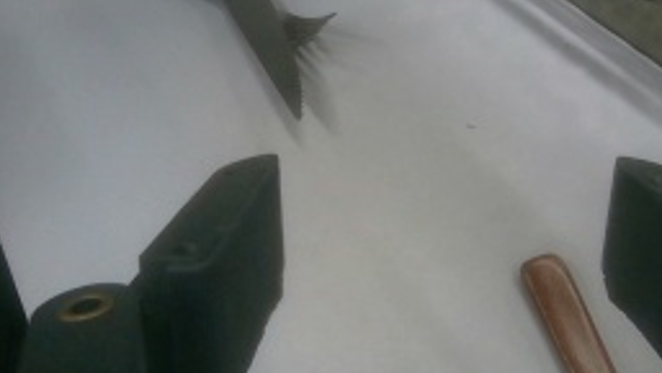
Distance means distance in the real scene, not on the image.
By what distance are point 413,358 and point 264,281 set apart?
0.12m

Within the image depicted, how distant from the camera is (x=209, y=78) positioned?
279 mm

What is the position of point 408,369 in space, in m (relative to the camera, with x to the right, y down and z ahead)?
(0.027, 0.062, 0.192)

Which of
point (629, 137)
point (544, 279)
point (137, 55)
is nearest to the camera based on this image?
point (544, 279)

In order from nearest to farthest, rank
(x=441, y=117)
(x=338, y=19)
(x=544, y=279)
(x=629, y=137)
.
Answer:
(x=544, y=279), (x=629, y=137), (x=441, y=117), (x=338, y=19)

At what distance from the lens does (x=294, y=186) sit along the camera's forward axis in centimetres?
23.8

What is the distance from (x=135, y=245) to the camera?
24.5 centimetres

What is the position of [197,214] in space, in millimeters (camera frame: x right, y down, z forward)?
(-19, 4, 82)

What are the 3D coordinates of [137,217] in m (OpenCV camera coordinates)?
(-0.082, 0.013, 0.251)

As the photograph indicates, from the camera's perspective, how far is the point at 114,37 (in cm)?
31.1

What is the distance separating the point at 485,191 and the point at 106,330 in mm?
171

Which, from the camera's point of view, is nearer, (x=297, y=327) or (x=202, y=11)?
(x=297, y=327)

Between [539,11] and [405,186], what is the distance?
107 millimetres

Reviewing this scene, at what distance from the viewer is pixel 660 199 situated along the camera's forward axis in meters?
0.08

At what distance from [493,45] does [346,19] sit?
0.246 feet

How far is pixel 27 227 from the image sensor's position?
26.6 cm

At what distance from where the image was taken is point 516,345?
0.607ft

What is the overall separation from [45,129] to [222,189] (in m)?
0.24

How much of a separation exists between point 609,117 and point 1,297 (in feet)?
1.01

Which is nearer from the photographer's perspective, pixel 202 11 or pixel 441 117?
pixel 441 117

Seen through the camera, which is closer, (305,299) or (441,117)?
(305,299)

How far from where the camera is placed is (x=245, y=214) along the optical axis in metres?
0.08

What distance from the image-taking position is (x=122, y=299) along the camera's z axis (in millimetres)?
71
